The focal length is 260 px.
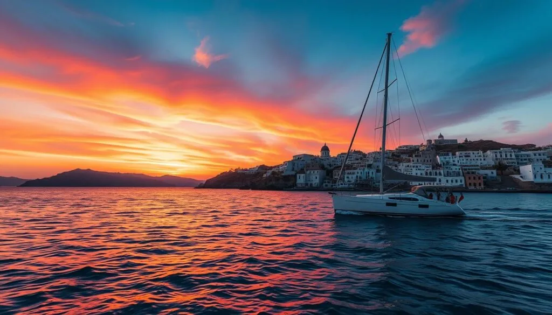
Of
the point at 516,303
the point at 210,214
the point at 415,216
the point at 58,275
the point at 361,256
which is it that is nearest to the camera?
the point at 516,303

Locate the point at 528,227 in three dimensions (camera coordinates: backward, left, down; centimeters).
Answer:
(-2030, -1944, 541)

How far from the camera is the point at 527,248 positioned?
13.5 metres

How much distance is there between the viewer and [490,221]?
78.1 ft

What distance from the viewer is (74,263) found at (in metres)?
10.6

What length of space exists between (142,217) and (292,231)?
17.6 m

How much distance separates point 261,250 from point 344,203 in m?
15.7

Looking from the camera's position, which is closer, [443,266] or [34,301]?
[34,301]

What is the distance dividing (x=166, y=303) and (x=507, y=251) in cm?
1524

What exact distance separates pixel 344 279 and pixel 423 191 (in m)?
21.6

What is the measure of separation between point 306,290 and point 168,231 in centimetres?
1371

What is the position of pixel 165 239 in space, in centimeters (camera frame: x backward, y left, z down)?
(-1551, 653, 483)

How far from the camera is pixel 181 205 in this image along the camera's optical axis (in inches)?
1740

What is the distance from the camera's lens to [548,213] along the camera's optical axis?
30172 millimetres

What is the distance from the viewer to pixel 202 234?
17.2 metres

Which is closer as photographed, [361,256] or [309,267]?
[309,267]

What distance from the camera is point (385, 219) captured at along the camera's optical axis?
80.1 ft

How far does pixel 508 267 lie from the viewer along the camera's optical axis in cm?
1020

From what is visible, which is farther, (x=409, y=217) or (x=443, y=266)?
(x=409, y=217)

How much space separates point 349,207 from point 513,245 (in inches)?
527

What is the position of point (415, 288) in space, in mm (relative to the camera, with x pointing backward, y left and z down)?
(-7926, -4198, 3963)

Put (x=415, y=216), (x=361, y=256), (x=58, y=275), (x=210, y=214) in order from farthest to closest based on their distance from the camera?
1. (x=210, y=214)
2. (x=415, y=216)
3. (x=361, y=256)
4. (x=58, y=275)

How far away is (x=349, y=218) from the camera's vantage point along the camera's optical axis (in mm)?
24906
